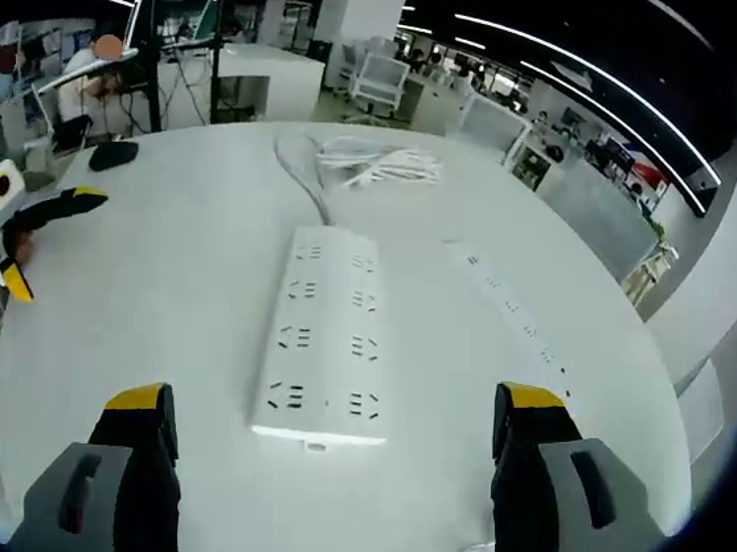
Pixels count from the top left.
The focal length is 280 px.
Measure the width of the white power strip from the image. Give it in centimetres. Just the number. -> 9.1
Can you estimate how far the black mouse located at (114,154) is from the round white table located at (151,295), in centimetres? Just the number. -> 32.5
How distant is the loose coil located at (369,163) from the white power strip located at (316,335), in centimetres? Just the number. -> 29.3
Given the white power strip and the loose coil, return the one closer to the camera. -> white power strip
